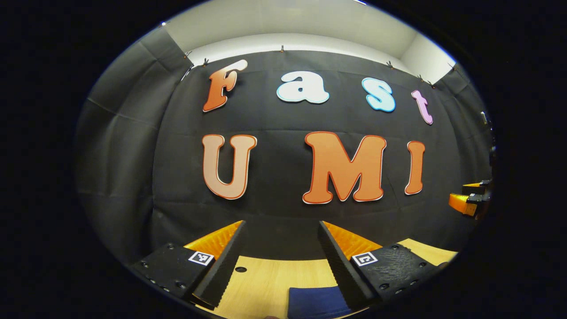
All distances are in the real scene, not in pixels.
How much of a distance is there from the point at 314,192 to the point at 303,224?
0.615 ft

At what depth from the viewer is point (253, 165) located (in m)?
0.592

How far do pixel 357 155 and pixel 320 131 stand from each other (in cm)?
20.6

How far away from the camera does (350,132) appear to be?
59.1 centimetres

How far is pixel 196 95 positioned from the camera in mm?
639

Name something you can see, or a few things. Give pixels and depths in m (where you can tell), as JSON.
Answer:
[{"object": "black cloth wall", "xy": [284, 177], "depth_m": 0.585}, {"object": "wooden table", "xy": [266, 278]}]

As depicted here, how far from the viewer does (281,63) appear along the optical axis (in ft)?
2.115

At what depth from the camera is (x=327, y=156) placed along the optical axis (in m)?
0.573

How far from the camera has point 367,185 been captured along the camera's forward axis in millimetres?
546

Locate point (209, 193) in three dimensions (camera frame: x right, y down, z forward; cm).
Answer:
(-34.7, 17.2, 57.9)

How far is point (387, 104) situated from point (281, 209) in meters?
0.878

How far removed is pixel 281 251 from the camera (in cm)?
59.2

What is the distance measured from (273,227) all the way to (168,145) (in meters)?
0.731

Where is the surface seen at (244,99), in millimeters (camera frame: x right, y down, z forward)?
(-194, -355, 627)

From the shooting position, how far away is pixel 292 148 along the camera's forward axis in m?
0.590
